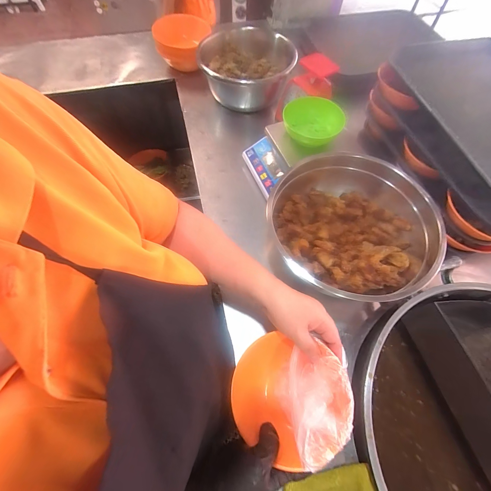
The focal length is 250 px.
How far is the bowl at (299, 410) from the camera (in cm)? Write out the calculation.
Opposite edges: (278, 331), (279, 470)
Actual size ≈ 18.4 cm
Apparent size = √((279 − 278)² + (470 − 331)²) = 139 px
Distance from the camera = focal length × actual size ÷ apparent size = 250 × 18.4 ÷ 139 = 33.1 cm
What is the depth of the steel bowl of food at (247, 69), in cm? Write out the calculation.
Opposite edges: (197, 58), (298, 58)
Actual size ≈ 30.5 cm
Apparent size = 298 − 197 = 101 px
Distance from the camera = focal length × actual size ÷ apparent size = 250 × 30.5 ÷ 101 = 75.5 cm
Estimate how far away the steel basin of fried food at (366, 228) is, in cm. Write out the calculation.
Opposite edges: (270, 228), (444, 228)
Actual size ≈ 33.6 cm
Apparent size = 444 − 270 = 174 px
Distance from the camera = focal length × actual size ÷ apparent size = 250 × 33.6 ÷ 174 = 48.3 cm
